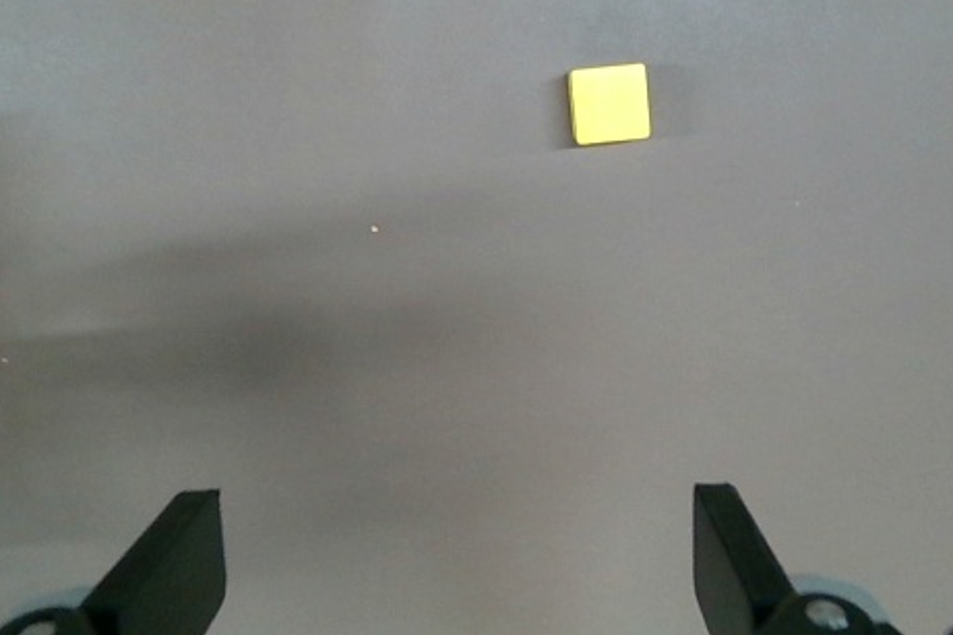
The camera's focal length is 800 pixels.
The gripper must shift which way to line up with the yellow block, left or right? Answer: Right
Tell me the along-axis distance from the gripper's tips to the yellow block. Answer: Roughly 37.6 centimetres
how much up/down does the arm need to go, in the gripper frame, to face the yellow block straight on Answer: 9.3 centimetres up
